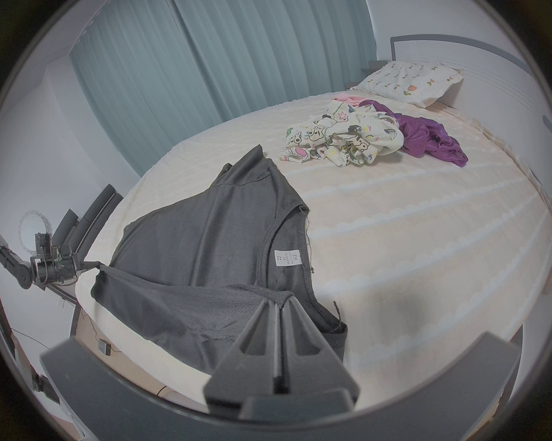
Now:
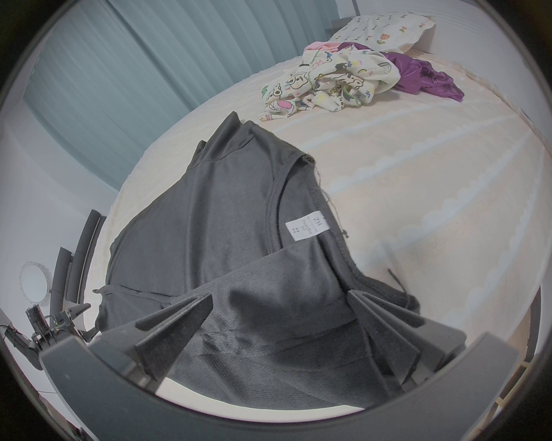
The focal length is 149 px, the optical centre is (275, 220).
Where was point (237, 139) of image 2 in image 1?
[257, 172]
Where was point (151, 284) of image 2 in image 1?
[161, 270]
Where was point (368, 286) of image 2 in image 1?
[315, 309]
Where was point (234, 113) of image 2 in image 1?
[259, 146]
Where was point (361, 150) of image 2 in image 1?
[347, 207]
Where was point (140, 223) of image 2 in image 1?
[160, 217]
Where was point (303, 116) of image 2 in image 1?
[313, 166]
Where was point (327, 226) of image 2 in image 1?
[300, 262]
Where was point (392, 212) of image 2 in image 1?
[352, 262]
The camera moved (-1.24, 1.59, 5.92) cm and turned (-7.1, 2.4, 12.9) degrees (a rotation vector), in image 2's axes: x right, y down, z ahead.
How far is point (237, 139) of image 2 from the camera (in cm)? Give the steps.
Same point in image 1: (257, 172)
Lens distortion: too large to triangulate
Depth: about 25.7 cm
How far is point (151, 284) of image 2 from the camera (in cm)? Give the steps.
Same point in image 1: (161, 270)
Lens distortion: too large to triangulate
Depth: about 17.1 cm
